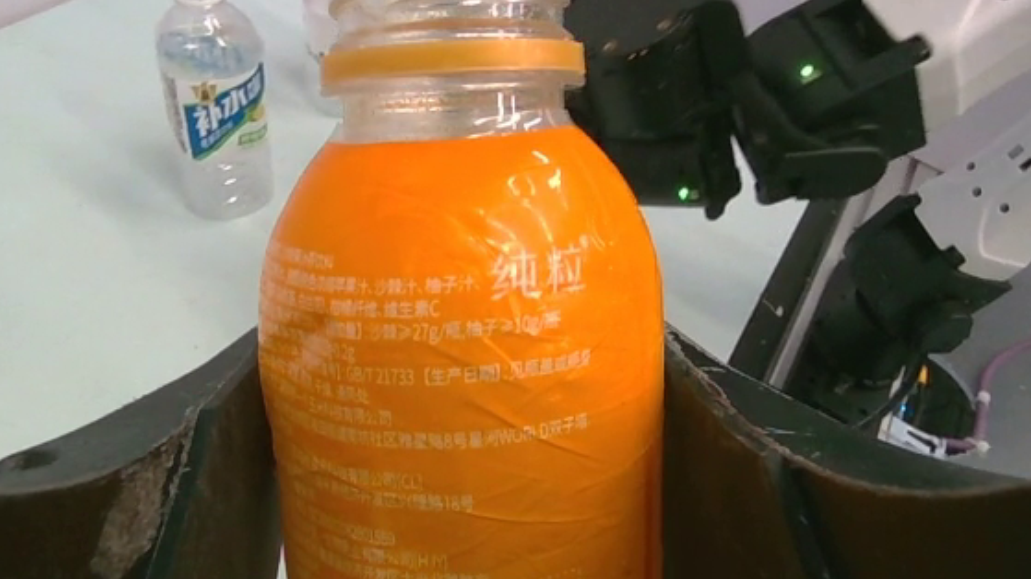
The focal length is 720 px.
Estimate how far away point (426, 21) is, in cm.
10.2
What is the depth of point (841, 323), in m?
0.533
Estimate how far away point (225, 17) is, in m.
0.464
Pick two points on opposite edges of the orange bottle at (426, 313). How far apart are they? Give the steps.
True size ~ 6.0 cm
Opposite edges: (260, 313), (661, 313)
Size in the image = 661 - 260 = 401 px
